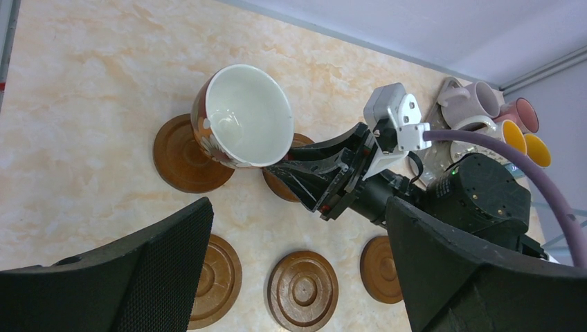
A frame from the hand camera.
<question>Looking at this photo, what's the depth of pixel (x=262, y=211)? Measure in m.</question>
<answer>0.430 m</answer>
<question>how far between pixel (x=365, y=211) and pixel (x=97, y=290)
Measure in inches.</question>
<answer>10.5 in</answer>
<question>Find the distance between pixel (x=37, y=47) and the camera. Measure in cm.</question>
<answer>34.9 cm</answer>
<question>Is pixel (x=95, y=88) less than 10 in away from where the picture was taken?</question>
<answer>no</answer>
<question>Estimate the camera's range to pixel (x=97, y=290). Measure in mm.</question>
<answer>64 mm</answer>
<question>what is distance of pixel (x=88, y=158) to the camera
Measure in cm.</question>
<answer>34.4 cm</answer>
